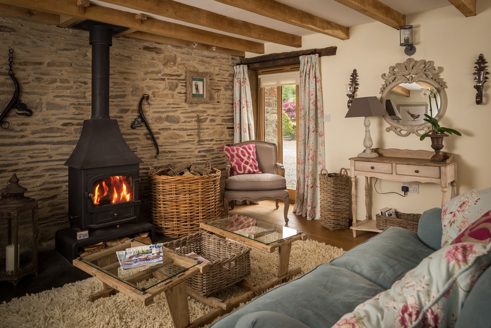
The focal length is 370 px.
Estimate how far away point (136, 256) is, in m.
2.465
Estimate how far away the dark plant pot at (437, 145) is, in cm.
367.0
